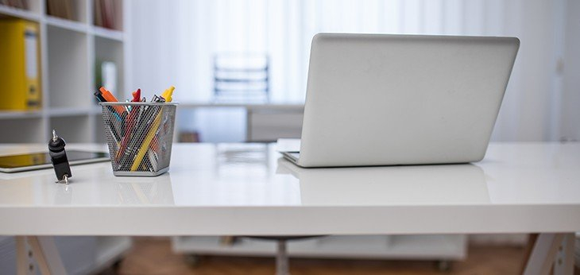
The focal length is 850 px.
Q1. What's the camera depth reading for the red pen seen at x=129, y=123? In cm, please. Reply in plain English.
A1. I'd estimate 121cm.

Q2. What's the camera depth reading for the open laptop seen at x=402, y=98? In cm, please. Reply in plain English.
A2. I'd estimate 129cm.

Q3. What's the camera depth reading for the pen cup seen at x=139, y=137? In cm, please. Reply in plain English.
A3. I'd estimate 122cm.

